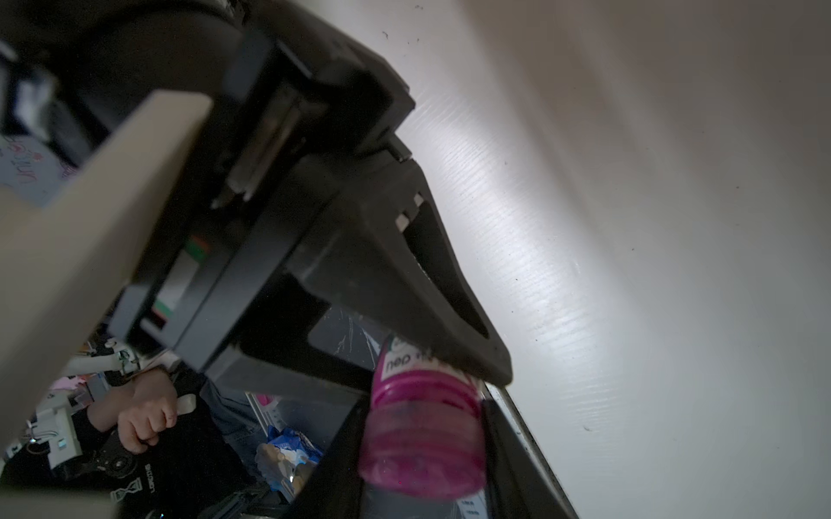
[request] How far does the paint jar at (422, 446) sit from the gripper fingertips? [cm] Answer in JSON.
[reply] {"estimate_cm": 2.0}
